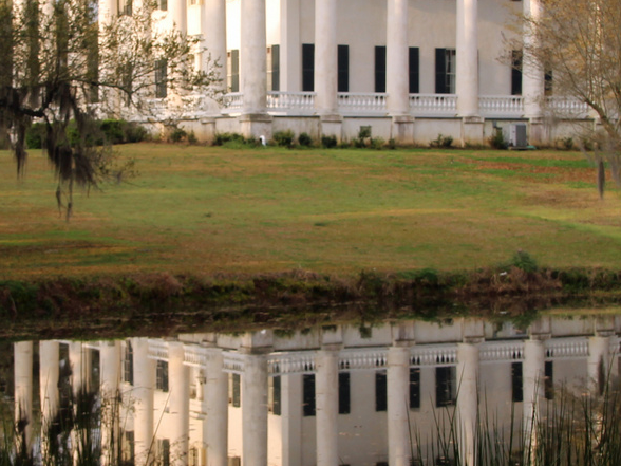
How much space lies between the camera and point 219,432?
14.3m

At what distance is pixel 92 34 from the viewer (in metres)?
23.9

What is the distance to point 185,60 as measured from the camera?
2854 centimetres

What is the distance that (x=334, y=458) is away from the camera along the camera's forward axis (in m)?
13.1

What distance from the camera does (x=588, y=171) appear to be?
43.1 m

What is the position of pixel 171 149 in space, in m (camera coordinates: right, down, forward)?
(-4.13, -2.48, 45.76)

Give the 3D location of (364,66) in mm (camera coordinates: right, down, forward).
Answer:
(1916, -5910, 54768)

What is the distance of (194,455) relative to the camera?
13127 mm

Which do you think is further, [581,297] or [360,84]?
[360,84]

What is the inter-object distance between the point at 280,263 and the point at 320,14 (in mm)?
28064

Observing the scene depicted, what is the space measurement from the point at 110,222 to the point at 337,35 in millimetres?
25522

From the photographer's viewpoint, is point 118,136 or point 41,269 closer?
point 41,269

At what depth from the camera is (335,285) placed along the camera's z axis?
2382 cm

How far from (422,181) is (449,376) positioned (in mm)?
22500

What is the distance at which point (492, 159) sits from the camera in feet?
149

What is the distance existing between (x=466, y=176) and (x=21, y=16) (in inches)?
756

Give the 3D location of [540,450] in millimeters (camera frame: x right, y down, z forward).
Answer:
(1146, 1087, 7802)

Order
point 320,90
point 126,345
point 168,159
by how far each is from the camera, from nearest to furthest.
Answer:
point 126,345 → point 168,159 → point 320,90

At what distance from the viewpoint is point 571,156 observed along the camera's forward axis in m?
47.3

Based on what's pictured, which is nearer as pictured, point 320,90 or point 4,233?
point 4,233

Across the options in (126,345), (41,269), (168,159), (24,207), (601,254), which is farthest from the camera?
(168,159)

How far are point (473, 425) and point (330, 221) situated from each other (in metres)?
17.8

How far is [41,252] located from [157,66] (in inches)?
146
